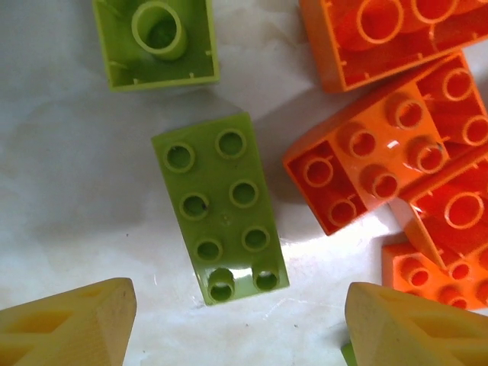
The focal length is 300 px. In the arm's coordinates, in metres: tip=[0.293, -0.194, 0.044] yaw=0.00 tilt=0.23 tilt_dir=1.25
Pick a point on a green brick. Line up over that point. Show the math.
Green brick: at (219, 206)
Going straight down, the gripper lands at: (239, 276)
Error right in the image ≈ -0.007 m
Error up in the image ≈ 0.026 m
Image right, in the arm's axes = (cos(yaw), sin(yaw)) = (cos(0.00), sin(0.00)) = (1.000, 0.000)
Image up, in the arm's axes = (-sin(yaw), cos(yaw)) = (0.000, 1.000)
Move = error right · image right + error up · image up = -0.007 · (1.000, 0.000) + 0.026 · (0.000, 1.000) = (-0.007, 0.026) m
Target = tip + move = (0.293, -0.194) + (-0.007, 0.026) = (0.286, -0.168) m
Length of the move = √((-0.007)² + 0.026²) = 0.027 m
Lined up before the move (within 0.02 m)? 0.027 ≥ 0.02, so no
